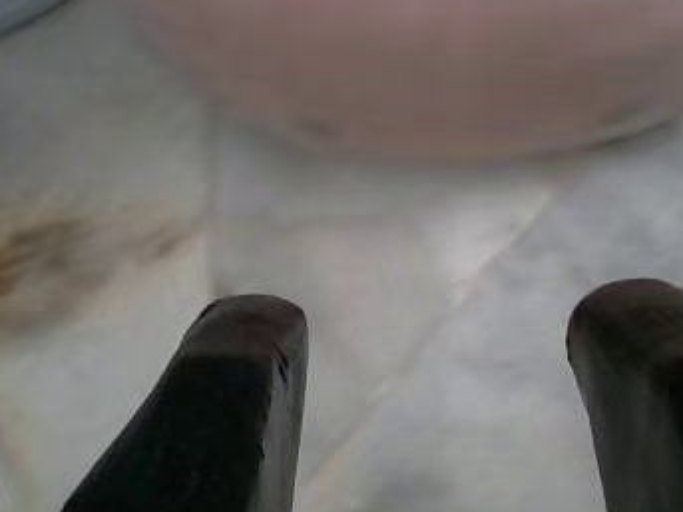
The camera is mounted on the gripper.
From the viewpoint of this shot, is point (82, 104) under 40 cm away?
No
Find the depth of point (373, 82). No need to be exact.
44 cm
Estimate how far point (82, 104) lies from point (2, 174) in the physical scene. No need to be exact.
10 cm
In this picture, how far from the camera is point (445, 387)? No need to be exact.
63 cm
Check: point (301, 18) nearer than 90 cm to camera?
Yes
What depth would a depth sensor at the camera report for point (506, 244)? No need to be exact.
62 cm
